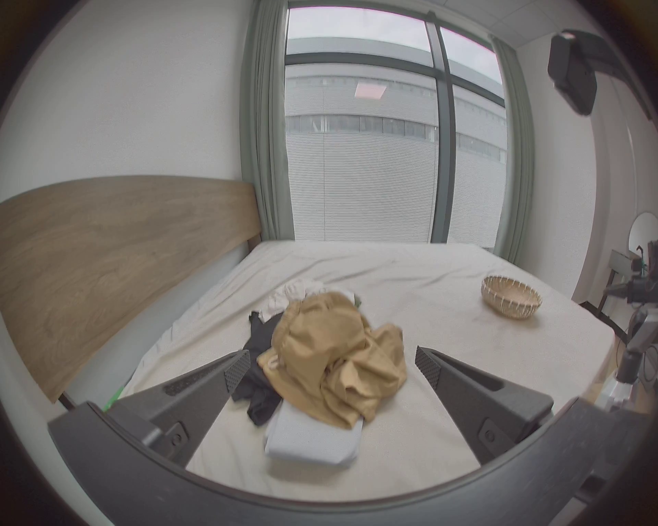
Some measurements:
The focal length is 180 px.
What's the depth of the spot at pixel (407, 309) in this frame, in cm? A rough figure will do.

roughly 58 centimeters

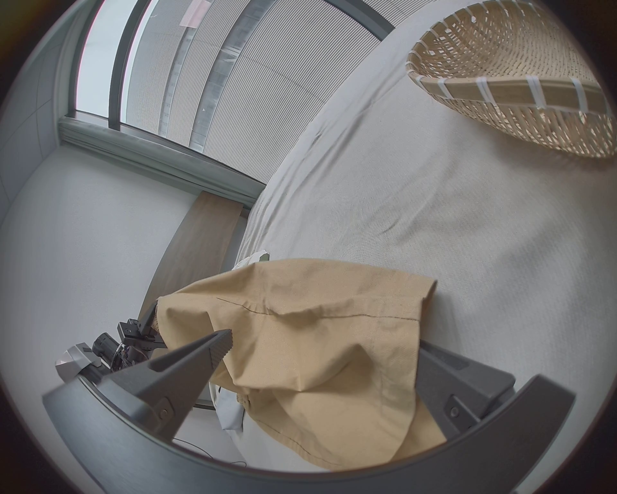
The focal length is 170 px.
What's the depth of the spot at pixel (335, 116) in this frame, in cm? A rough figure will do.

roughly 47 centimeters

